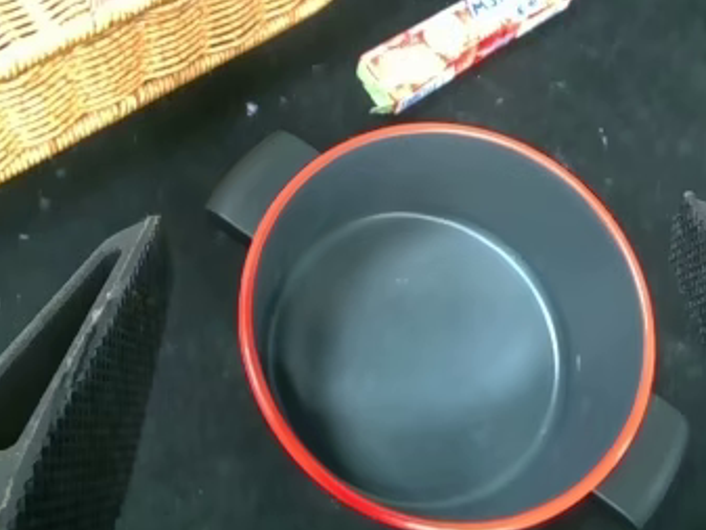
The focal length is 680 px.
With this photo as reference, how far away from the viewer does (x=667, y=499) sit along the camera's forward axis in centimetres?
28.3

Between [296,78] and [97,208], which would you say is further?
[296,78]

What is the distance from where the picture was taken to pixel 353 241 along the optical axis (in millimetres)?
303

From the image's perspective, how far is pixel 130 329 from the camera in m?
0.100

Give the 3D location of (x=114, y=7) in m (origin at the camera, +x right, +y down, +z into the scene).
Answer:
(-0.091, -0.098, 0.257)

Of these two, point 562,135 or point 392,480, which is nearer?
point 392,480

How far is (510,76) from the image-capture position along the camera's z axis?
1.143ft

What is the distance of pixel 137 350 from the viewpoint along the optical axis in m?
0.102

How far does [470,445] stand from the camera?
28.3 centimetres

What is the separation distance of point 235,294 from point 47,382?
0.693ft

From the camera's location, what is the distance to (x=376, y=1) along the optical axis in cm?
35.3

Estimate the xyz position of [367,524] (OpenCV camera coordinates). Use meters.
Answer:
(0.006, 0.103, 0.269)

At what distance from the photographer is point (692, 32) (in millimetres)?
375

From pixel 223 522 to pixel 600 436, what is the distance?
14.5 cm

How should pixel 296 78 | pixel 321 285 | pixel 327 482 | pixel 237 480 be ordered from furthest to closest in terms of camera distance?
pixel 296 78 > pixel 321 285 > pixel 237 480 > pixel 327 482

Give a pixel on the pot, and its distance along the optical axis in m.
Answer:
(447,332), 0.296 m

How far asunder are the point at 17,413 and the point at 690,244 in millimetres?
104

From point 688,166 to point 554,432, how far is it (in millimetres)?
164
